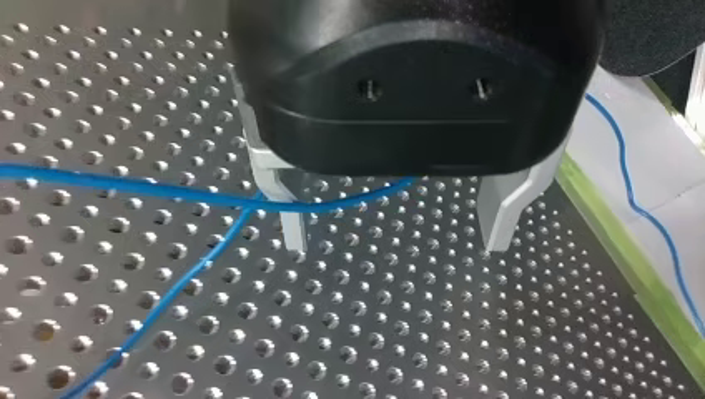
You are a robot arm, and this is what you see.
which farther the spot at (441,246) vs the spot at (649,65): The spot at (649,65).
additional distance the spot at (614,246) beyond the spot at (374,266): 14.7 centimeters.
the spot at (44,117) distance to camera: 24.9 centimeters.
